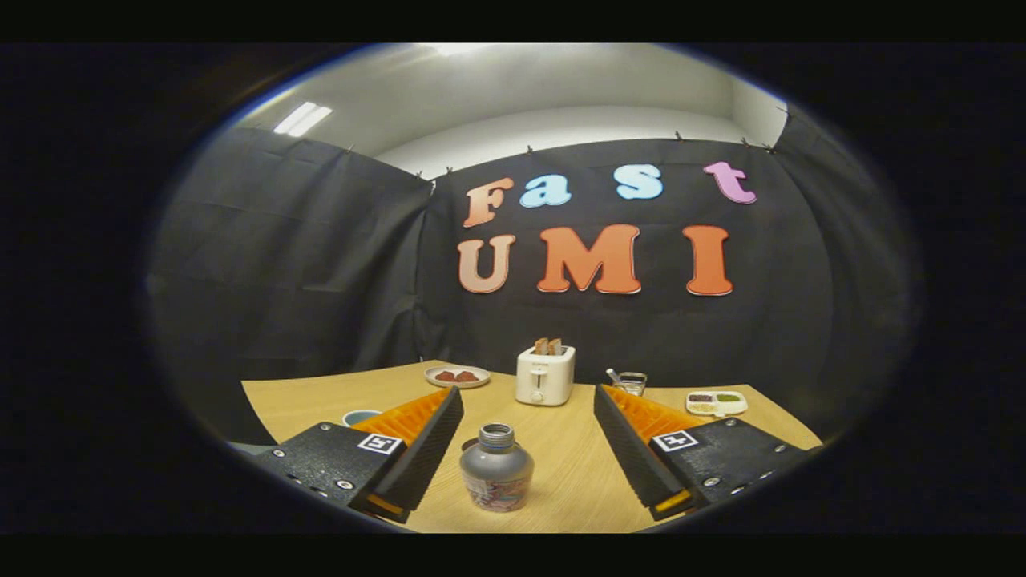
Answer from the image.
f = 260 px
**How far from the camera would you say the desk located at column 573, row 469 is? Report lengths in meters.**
approx. 0.306 m

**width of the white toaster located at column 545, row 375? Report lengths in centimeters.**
approx. 13.7 cm

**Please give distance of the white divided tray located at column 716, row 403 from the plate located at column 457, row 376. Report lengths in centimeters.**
approx. 76.5 cm

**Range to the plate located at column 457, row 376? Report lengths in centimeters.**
approx. 80.4 cm

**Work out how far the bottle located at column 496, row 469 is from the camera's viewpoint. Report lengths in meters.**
approx. 0.162 m

